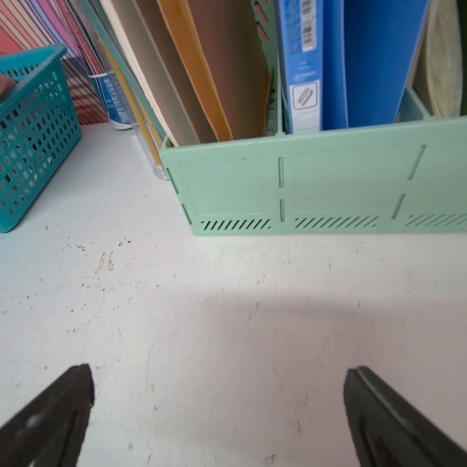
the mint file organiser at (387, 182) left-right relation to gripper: right
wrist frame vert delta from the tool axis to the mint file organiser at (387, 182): 38 mm up
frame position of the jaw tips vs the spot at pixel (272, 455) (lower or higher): higher
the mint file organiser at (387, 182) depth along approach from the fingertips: 108 mm
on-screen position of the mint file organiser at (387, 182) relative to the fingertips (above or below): above
